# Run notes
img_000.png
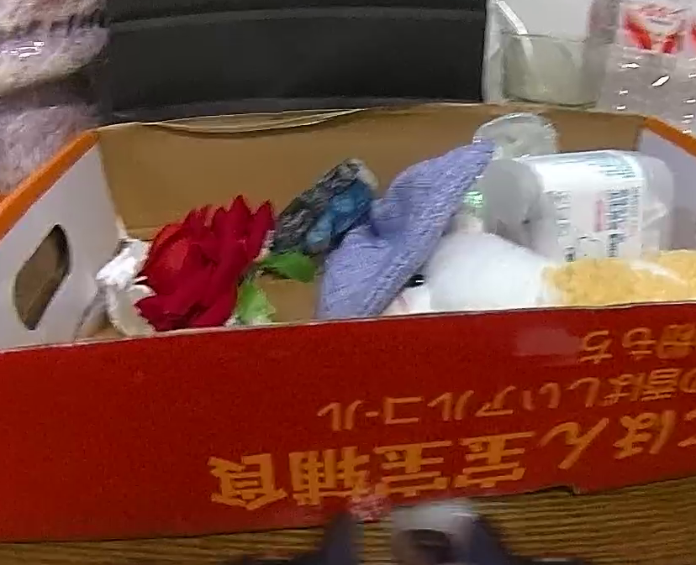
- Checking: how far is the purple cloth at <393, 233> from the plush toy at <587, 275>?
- Approximately 8.0 centimetres.
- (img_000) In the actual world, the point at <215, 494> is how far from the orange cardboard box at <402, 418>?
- Approximately 5.4 centimetres.
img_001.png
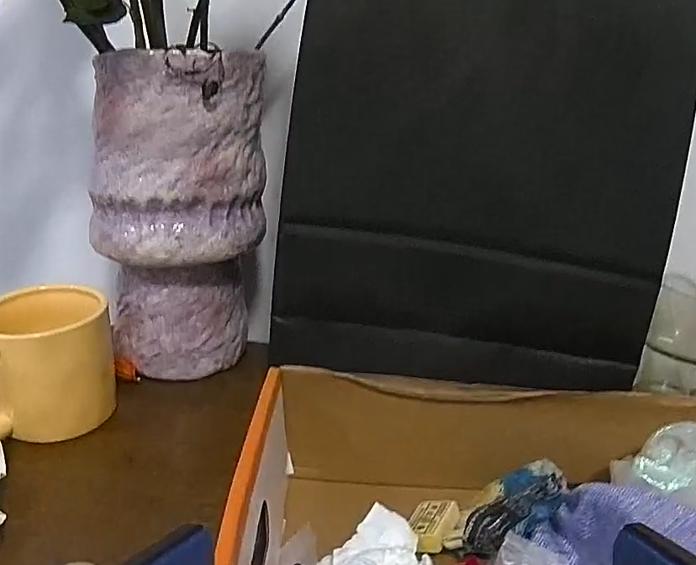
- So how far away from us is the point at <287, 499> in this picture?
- Approximately 33.0 centimetres.
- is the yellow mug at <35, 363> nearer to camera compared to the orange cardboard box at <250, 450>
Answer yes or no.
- No.
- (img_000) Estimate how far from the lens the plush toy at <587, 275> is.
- Approximately 18.0 centimetres.
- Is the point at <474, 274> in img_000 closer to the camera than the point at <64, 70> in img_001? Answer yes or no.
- Yes.
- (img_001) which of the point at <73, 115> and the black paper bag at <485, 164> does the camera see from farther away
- The point at <73, 115>.
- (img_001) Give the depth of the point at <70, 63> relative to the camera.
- Approximately 50.7 centimetres.
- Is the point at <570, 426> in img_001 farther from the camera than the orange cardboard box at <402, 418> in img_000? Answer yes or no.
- Yes.
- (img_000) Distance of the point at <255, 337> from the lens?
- Approximately 13.1 centimetres.
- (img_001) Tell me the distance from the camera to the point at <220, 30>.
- Approximately 47.9 centimetres.
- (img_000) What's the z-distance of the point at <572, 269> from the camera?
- Approximately 18.6 centimetres.
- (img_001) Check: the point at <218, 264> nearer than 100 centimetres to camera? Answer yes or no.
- Yes.
